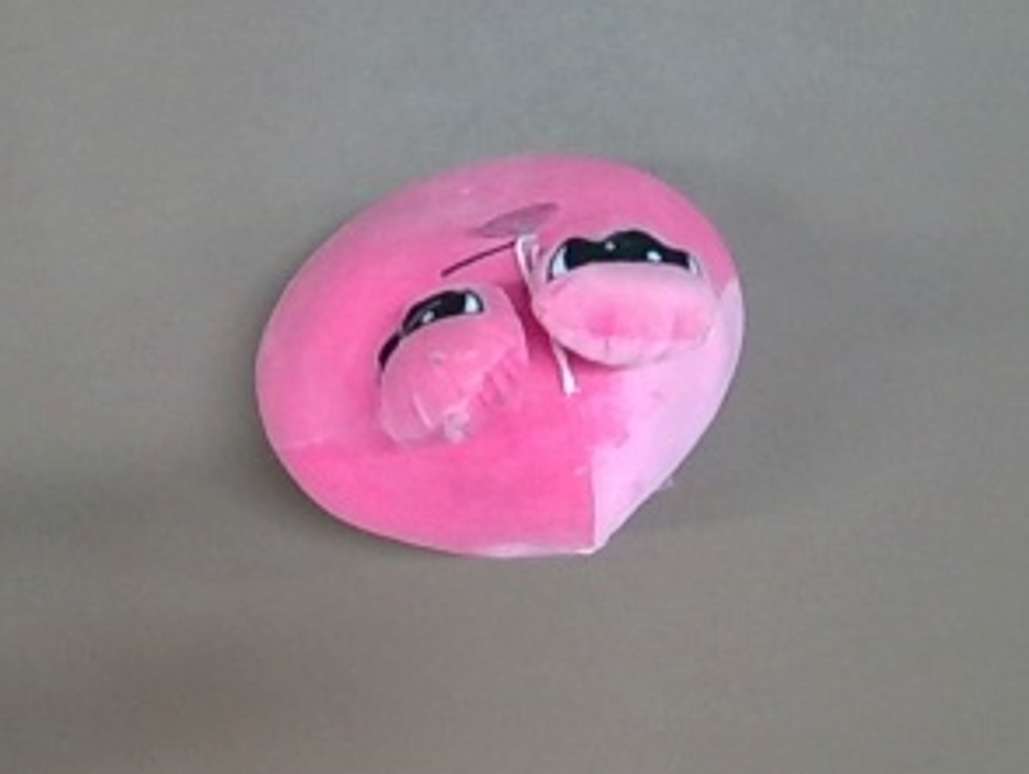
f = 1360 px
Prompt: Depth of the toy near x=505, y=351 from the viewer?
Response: about 40.7 cm

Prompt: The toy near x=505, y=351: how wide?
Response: about 17.6 cm

